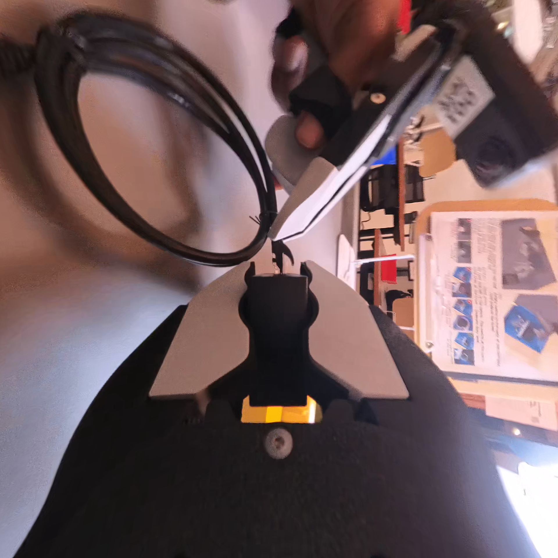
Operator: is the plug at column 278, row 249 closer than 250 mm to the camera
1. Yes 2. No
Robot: 1
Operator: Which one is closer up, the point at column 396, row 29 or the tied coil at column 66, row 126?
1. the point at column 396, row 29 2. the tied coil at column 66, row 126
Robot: 2
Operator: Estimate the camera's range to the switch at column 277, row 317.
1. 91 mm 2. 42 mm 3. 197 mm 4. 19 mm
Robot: 1
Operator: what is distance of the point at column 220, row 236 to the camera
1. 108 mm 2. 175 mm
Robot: 2
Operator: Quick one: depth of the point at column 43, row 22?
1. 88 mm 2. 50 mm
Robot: 1
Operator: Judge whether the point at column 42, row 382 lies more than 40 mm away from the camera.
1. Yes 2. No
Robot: 1
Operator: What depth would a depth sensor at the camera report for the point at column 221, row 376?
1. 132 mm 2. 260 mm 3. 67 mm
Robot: 3
